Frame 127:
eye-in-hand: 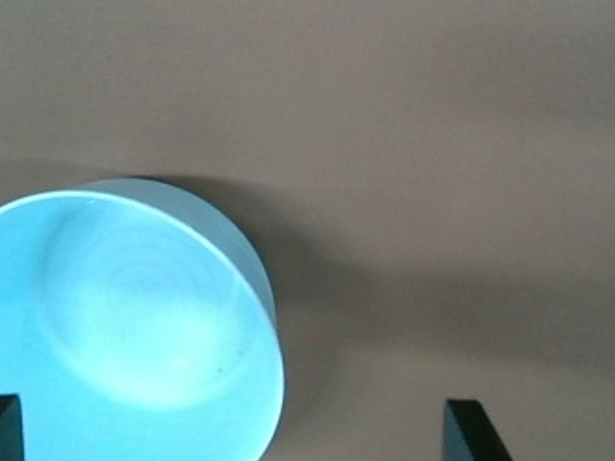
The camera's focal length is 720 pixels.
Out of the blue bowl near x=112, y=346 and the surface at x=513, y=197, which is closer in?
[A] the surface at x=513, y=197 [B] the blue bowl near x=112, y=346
[A]
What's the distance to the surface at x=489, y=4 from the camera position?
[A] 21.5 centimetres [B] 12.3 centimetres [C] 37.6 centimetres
[A]
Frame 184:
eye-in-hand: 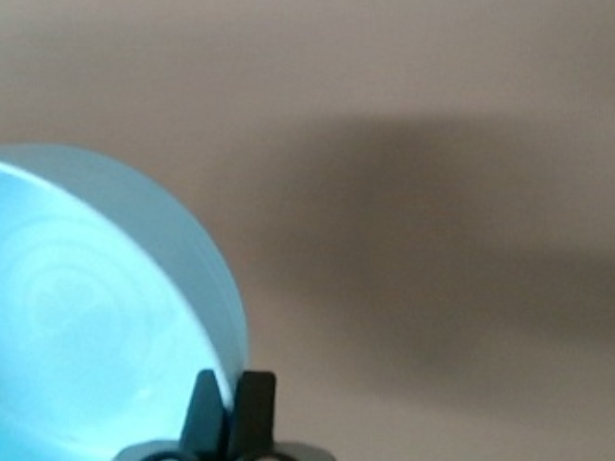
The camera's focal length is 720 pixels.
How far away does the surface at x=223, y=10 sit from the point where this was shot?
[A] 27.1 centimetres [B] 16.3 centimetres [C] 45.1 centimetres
[A]
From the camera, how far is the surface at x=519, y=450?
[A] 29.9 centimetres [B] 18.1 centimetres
[A]
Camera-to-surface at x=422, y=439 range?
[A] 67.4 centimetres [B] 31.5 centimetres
[B]
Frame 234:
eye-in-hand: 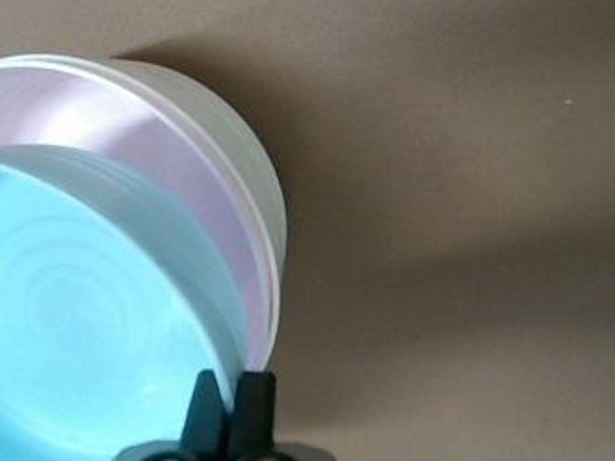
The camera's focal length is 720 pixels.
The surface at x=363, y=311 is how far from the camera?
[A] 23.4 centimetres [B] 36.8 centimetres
[A]
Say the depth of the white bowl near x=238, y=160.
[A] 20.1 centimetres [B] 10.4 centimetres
[A]
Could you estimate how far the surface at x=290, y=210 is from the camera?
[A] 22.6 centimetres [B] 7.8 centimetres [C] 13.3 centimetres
[A]
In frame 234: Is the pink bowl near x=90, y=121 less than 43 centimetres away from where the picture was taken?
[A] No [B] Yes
[B]
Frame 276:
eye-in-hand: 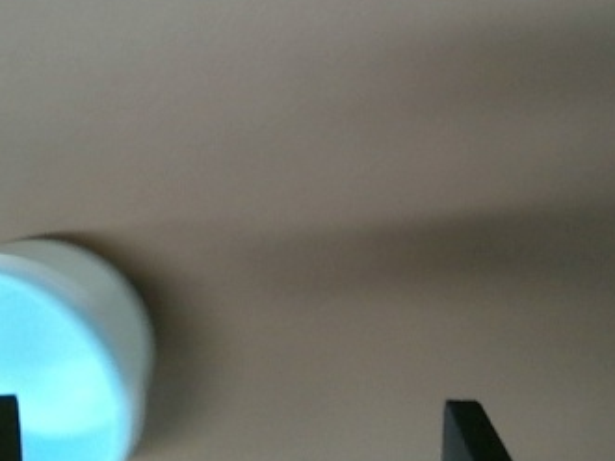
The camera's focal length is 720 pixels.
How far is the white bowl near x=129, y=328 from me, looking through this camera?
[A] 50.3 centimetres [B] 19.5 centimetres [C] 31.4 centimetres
[C]
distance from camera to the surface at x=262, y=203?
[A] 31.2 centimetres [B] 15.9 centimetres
[A]
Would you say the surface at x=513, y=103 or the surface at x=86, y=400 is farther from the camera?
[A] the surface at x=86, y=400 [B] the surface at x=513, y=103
[A]
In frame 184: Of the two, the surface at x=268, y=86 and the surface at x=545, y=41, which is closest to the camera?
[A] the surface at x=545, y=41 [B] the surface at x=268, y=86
[A]
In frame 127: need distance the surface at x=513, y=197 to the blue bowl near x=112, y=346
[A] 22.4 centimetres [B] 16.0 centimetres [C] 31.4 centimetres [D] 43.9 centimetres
[B]
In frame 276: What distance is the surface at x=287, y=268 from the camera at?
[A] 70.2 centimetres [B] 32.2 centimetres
[B]
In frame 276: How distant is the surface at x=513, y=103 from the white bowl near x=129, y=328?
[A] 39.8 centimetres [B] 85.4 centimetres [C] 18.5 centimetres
[C]
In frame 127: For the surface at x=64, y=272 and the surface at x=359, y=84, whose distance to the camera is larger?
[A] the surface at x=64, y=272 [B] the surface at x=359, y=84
[A]
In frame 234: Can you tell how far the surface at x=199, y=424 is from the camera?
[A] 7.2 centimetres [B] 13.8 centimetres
[B]
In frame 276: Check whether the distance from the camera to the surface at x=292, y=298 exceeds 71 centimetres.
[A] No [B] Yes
[A]
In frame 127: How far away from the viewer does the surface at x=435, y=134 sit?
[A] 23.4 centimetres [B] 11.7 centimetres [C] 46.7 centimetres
[A]
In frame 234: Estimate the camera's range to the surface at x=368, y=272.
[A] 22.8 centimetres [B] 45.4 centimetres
[A]
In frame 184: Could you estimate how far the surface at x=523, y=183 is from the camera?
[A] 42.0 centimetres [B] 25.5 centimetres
[B]
